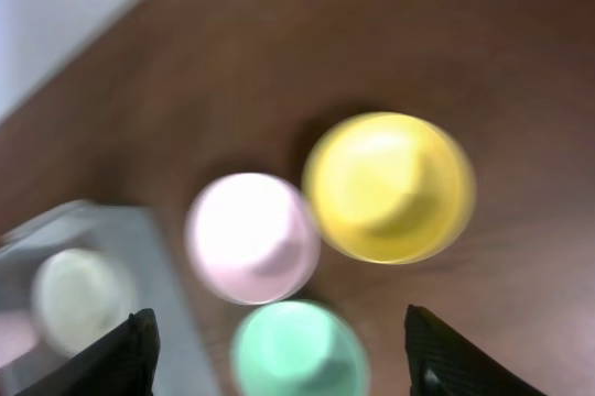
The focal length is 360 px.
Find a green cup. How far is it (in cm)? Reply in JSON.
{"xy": [300, 356], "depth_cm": 36.0}
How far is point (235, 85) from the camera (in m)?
0.377
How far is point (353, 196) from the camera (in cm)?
33.4
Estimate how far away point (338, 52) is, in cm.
33.9
